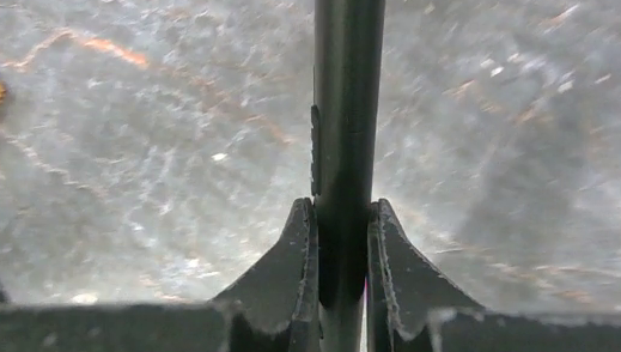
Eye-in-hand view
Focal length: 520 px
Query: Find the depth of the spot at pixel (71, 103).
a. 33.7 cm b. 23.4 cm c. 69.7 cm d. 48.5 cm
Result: a.
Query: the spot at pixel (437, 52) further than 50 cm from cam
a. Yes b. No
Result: b.
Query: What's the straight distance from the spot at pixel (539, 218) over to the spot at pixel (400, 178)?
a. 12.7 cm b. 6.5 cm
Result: b.
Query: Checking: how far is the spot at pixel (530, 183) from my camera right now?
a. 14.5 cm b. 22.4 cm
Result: b.
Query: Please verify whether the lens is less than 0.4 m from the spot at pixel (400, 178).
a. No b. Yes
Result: b.
